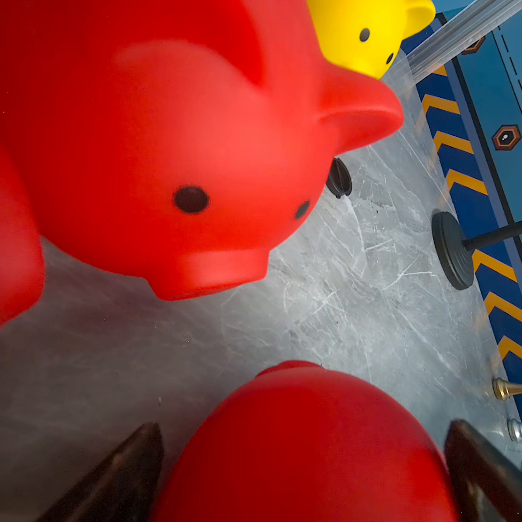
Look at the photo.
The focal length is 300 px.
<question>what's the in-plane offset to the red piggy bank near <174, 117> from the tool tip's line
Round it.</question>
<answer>3 centimeters left, 9 centimeters up</answer>
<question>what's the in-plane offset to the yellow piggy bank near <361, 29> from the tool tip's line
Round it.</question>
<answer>4 centimeters right, 13 centimeters up</answer>
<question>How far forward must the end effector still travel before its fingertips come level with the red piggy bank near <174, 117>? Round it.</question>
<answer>1 centimeter</answer>
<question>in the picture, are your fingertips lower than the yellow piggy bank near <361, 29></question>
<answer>yes</answer>
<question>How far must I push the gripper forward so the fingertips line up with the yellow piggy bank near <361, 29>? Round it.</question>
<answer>18 centimeters</answer>
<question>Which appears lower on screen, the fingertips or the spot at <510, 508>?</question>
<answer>the spot at <510, 508></answer>
